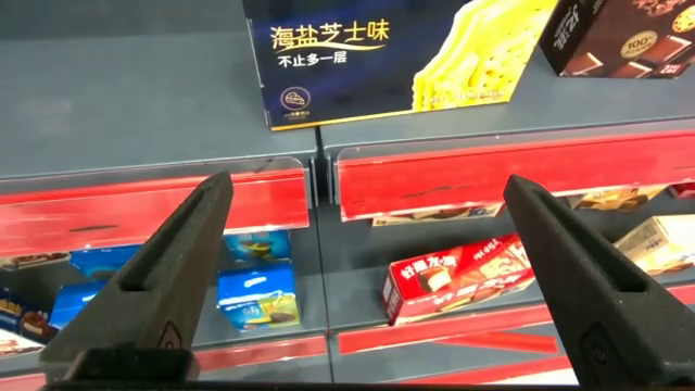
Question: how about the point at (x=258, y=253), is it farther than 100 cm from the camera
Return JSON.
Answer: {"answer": false}

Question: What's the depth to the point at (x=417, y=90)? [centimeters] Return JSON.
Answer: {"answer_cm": 22.1}

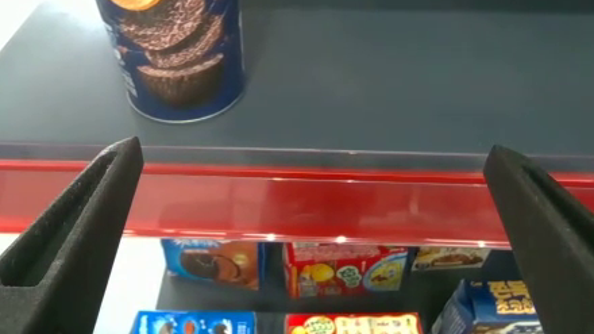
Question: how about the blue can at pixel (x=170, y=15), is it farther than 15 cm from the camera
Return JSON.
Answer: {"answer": true}

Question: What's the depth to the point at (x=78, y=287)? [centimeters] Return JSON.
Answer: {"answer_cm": 8.8}

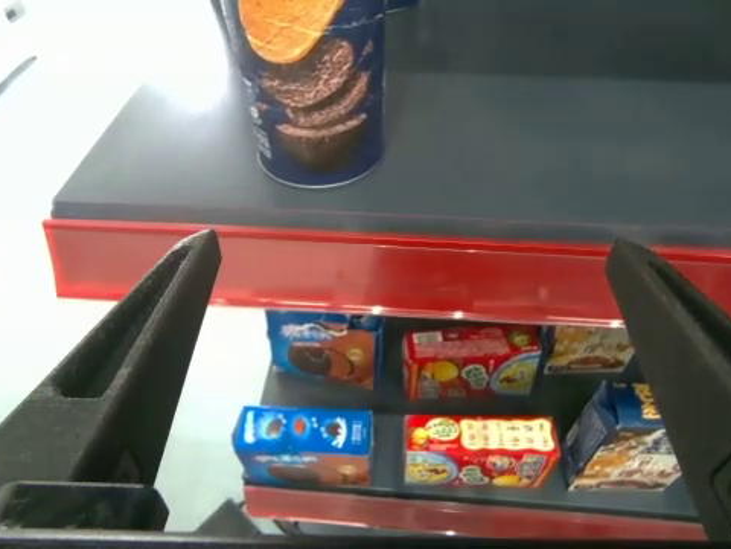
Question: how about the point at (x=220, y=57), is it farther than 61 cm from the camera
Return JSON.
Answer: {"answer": false}

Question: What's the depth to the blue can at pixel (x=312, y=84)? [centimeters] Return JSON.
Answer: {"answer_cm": 20.9}

